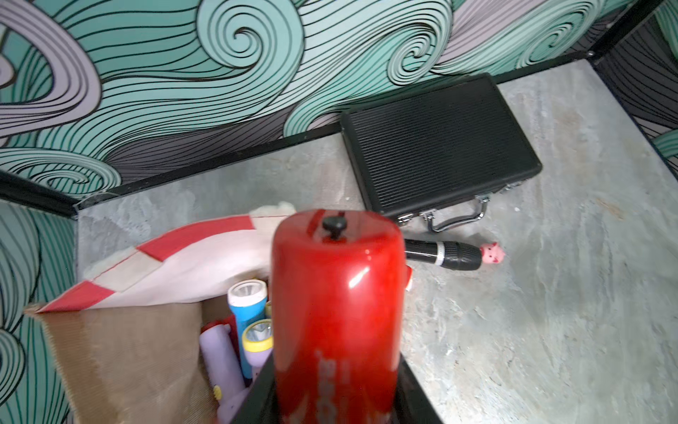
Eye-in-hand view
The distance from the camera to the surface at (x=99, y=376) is 18.3 cm.
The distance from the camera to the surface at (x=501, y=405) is 35.6 cm.
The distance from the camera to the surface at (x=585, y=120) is 48.2 cm.
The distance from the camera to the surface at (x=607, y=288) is 39.5 cm.
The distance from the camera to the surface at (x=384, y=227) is 6.7 cm.
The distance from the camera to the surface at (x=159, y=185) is 47.0 cm.
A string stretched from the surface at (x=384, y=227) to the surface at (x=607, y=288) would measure 56.1 cm.
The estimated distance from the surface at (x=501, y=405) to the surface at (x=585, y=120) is 53.3 cm.
